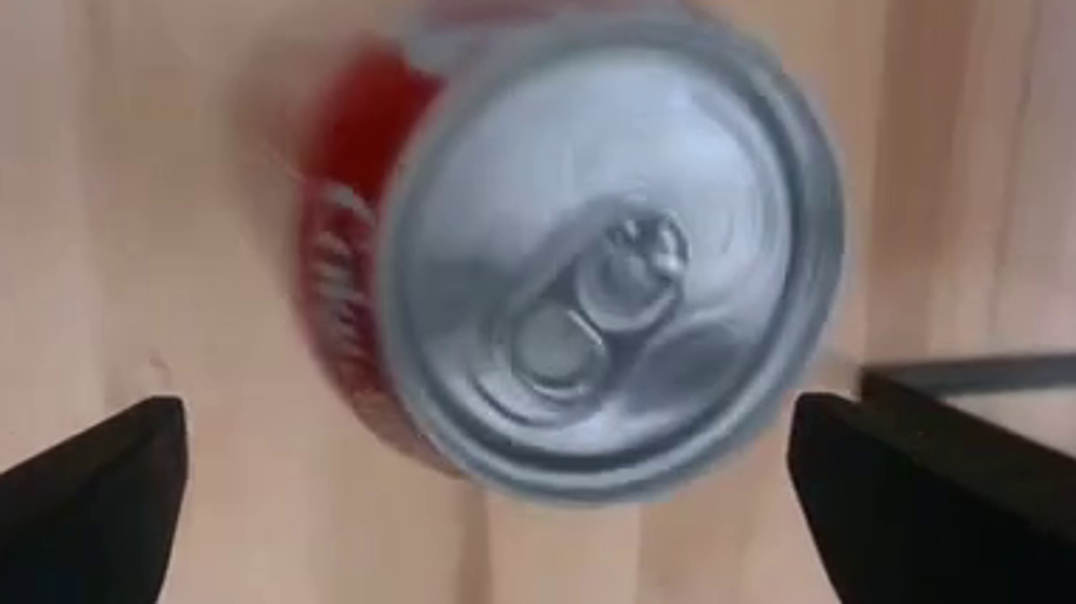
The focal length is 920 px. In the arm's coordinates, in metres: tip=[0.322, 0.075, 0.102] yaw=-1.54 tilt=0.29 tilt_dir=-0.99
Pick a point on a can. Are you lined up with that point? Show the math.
Can: at (569, 224)
Going straight down, the gripper lands at: (506, 427)
Offset right in the image ~ 0.003 m
Offset up in the image ~ 0.026 m
Image right, in the arm's axes = (cos(yaw), sin(yaw)) = (cos(-1.54), sin(-1.54)) = (0.031, -1.000)
Image up, in the arm's axes = (-sin(yaw), cos(yaw)) = (1.000, 0.031)
Move = offset right * image right + offset up * image up = 0.003 * (0.031, -1.000) + 0.026 * (1.000, 0.031) = (0.026, -0.002) m
Target = tip + move = (0.322, 0.075) + (0.026, -0.002) = (0.348, 0.073) m
Length of the move = sqrt(0.026**2 + (-0.002)**2) = 0.026 m
Lined up (within 0.02 m)? 0.026 >= 0.02, so no
